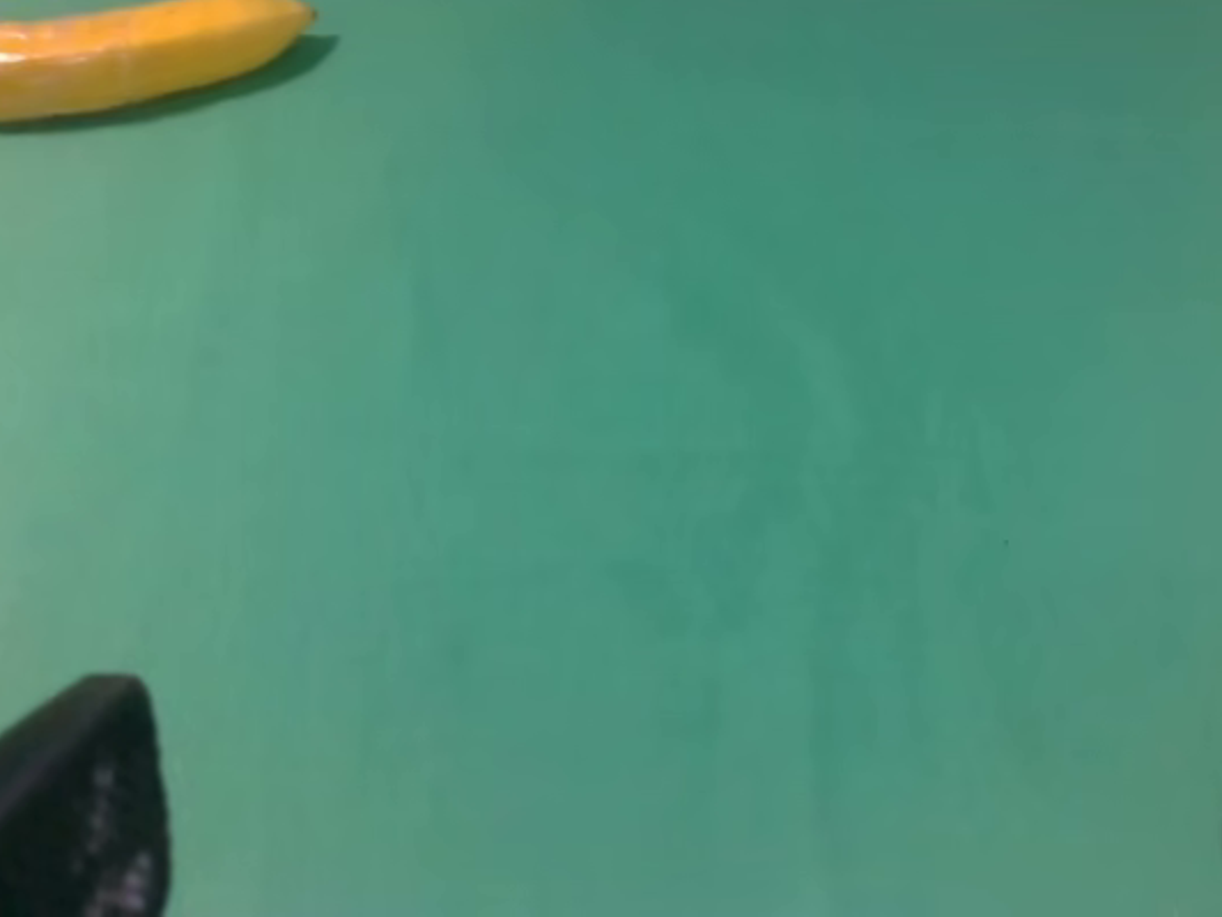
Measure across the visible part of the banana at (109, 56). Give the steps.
Real size ≈ 3.7 cm
Opposite edges: (107, 13), (112, 109)
Size in pixels = sqrt((112 - 107)^2 + (109 - 13)^2) = 96 px
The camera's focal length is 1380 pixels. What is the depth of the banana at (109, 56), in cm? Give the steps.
Distance from the camera = focal length * real size / size in pixels = 1380 * 3.7 / 96 = 53.2 cm
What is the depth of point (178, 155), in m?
0.540
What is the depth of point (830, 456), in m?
0.436
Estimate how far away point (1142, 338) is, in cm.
46.6
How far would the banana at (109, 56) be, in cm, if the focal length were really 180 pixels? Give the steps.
Distance from the camera = focal length * real size / size in pixels = 180 * 3.7 / 96 = 6.9 cm
